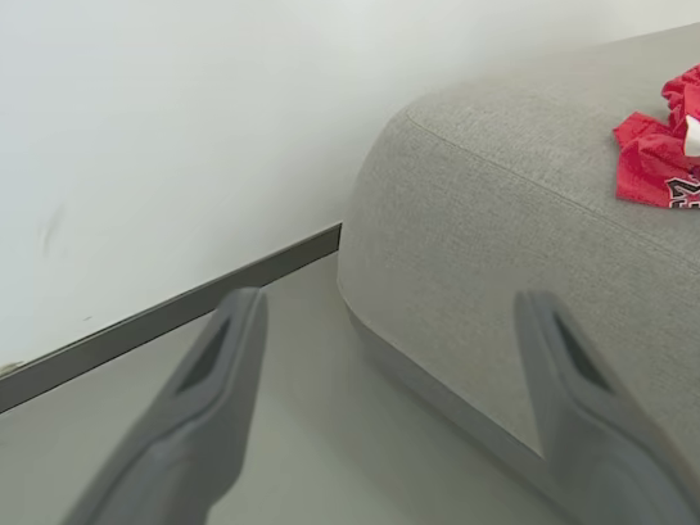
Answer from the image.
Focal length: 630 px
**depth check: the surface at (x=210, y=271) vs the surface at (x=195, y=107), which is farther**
the surface at (x=210, y=271)

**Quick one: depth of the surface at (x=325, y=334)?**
799 mm

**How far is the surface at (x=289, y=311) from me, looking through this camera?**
824 mm

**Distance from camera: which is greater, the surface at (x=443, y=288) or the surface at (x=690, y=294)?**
the surface at (x=443, y=288)

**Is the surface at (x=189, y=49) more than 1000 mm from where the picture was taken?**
no

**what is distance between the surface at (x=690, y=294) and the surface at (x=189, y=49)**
487 mm

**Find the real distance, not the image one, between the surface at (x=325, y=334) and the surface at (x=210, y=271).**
161 mm

